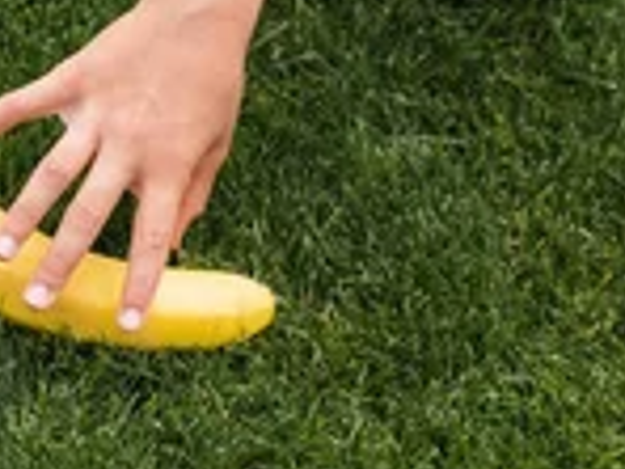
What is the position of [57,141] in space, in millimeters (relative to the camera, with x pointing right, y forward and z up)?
(-238, 2249, 87)

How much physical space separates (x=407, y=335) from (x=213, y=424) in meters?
0.23

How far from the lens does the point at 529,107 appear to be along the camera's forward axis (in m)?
2.52

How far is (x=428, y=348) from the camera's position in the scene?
2329mm

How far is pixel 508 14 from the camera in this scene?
8.47 feet

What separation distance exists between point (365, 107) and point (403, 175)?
0.30ft

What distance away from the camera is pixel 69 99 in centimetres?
207

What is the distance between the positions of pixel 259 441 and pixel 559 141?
506 mm

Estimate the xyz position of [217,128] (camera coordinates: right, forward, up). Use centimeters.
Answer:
(-8, 214, 9)

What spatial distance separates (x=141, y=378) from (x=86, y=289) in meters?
0.12

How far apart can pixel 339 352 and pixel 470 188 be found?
0.26 metres

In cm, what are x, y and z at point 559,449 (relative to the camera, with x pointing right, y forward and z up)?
(24, 229, -21)

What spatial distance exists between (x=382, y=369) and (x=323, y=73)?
360mm

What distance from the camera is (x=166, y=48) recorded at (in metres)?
2.07

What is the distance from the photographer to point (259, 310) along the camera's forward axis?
2260 mm

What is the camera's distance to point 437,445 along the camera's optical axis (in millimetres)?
2279

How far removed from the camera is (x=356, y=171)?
2.43m

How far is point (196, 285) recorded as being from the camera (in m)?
2.25
